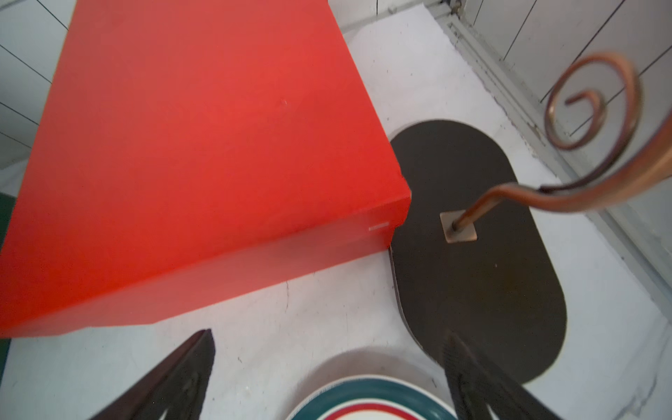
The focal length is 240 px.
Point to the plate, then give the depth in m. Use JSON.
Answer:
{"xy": [363, 396], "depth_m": 0.176}

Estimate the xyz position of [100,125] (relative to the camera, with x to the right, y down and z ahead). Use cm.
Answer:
(-16.6, -5.7, 17.1)

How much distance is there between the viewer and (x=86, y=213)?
0.144m

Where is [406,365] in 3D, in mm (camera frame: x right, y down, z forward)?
(62, 117, 189)

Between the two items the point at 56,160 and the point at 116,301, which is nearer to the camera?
the point at 116,301

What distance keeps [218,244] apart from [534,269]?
23.0 centimetres

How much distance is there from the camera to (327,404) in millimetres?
176

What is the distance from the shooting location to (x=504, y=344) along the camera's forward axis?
0.563 feet

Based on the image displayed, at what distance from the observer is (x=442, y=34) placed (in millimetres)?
318

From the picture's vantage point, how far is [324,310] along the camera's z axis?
0.214 meters

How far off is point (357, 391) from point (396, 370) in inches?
1.40

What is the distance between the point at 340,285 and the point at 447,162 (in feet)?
0.497

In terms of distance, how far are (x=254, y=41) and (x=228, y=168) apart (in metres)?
0.105

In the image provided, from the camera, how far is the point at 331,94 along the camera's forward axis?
14.9cm

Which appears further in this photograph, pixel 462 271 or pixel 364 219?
pixel 462 271

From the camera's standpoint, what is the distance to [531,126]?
262 millimetres

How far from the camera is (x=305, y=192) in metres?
0.127

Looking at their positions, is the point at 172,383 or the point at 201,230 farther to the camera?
the point at 201,230
